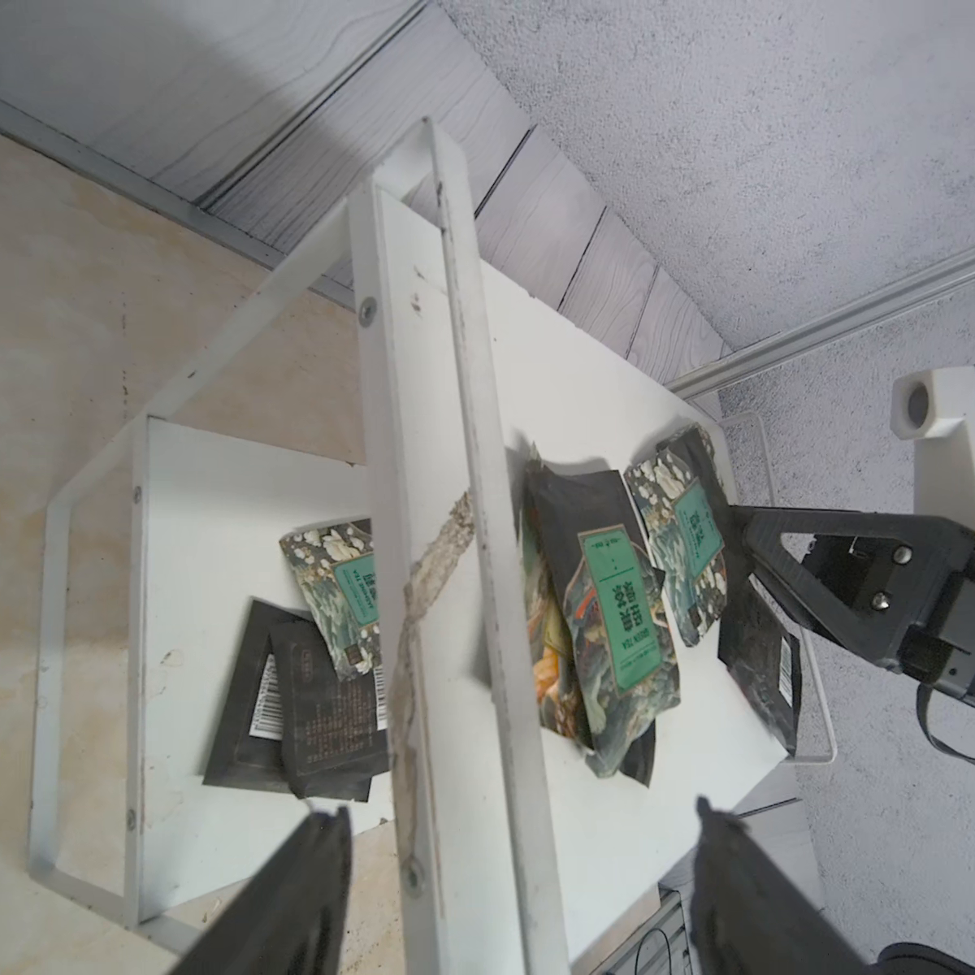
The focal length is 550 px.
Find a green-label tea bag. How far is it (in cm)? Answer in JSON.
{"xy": [329, 553], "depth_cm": 29.9}
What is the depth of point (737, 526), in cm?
27.4
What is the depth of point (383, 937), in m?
0.45
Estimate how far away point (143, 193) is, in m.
0.43
